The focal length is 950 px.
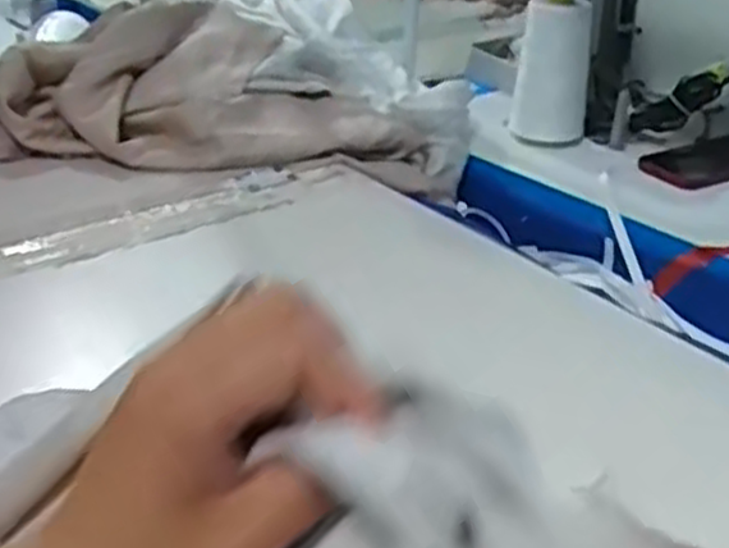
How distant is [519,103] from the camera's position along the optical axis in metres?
1.148

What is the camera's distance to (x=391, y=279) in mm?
810

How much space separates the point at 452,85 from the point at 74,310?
0.566 m

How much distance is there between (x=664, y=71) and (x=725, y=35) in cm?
8.7

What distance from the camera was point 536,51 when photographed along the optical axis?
111.6 cm

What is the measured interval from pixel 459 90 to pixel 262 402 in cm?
91.1

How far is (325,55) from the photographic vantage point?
1089 mm

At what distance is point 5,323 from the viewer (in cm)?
70.4

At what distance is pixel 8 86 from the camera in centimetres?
89.5

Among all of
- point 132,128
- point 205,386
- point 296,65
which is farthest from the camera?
point 296,65

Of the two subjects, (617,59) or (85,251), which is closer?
(85,251)

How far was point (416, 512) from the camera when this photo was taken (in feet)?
0.821

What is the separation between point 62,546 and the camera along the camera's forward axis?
0.872 feet

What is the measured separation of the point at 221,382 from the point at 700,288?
734 mm

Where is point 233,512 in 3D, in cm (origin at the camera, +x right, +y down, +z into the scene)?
(-3.6, 6.5, 26.2)

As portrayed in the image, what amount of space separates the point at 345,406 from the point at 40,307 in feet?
1.709

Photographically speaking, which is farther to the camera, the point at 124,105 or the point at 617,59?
the point at 617,59

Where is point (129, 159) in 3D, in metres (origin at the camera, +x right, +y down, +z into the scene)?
(-0.224, -0.109, 0.893)

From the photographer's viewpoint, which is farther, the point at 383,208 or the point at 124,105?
the point at 124,105

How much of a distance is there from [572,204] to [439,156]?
16.3 cm

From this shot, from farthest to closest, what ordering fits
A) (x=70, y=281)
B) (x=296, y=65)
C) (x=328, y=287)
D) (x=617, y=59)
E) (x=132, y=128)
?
(x=617, y=59) → (x=296, y=65) → (x=132, y=128) → (x=328, y=287) → (x=70, y=281)

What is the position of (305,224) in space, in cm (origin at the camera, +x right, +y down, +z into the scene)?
(-5.3, -4.4, 83.3)

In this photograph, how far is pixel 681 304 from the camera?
91.1 centimetres
